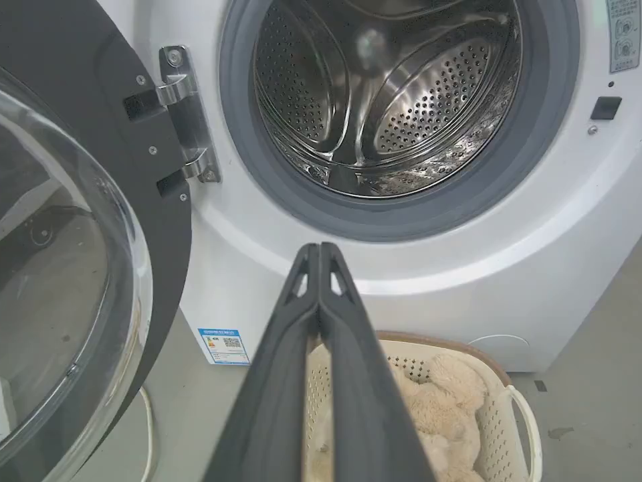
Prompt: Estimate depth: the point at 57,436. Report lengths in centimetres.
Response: 24.2 cm.

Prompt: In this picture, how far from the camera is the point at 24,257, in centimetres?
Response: It's 24.4 cm away.

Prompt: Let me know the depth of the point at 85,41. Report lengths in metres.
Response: 0.221 m or so.

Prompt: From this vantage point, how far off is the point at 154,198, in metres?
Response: Roughly 0.304 m.

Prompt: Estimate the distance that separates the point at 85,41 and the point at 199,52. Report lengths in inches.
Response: 4.0 in or so.

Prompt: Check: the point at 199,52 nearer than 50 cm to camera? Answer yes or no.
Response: Yes.

